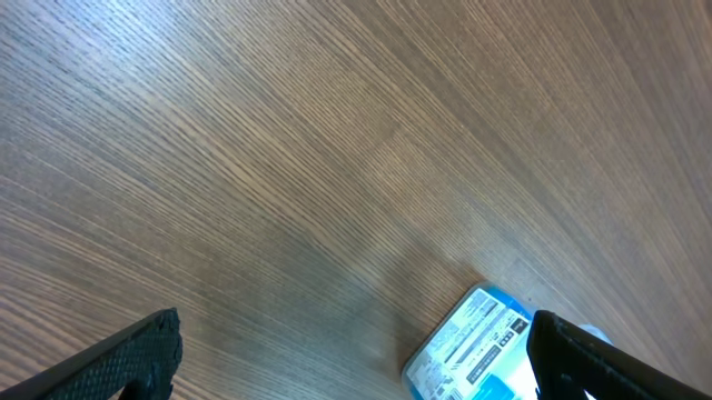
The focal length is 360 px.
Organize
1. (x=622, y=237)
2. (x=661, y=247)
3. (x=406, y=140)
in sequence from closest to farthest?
1. (x=406, y=140)
2. (x=622, y=237)
3. (x=661, y=247)

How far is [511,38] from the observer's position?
0.26m

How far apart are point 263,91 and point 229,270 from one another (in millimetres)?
112

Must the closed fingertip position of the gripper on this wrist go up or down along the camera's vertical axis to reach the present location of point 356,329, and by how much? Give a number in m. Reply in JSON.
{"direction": "down", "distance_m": 0.063}

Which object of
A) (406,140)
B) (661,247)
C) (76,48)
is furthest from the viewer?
(661,247)

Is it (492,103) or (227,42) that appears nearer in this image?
(227,42)

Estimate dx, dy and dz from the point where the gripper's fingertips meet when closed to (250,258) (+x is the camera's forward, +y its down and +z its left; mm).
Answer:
(135, 3, 67)

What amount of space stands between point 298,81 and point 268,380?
205 mm

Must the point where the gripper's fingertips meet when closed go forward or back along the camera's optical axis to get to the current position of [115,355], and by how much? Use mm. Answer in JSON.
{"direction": "back", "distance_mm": 25}

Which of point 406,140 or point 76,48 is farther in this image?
point 406,140

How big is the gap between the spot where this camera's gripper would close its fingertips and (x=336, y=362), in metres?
0.20

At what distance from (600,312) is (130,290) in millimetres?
418

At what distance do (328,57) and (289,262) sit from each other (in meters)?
0.13

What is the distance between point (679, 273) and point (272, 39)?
1.595 ft

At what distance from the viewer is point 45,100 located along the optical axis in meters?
0.18

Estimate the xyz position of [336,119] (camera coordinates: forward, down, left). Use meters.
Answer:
(0.230, -0.052, 0.013)

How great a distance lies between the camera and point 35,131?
0.587ft

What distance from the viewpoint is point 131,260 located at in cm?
20.7

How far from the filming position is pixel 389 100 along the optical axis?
239mm

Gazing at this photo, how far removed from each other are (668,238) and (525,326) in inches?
9.79

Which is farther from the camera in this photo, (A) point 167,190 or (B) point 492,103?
(B) point 492,103

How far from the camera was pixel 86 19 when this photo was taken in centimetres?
17.6

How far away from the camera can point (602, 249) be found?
0.35 meters

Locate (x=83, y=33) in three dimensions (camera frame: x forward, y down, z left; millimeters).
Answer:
(177, -83, 135)

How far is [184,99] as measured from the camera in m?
0.20

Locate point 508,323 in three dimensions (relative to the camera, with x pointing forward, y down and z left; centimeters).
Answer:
(26.1, 8.9, -11.0)

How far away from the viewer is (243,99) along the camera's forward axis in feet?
0.68
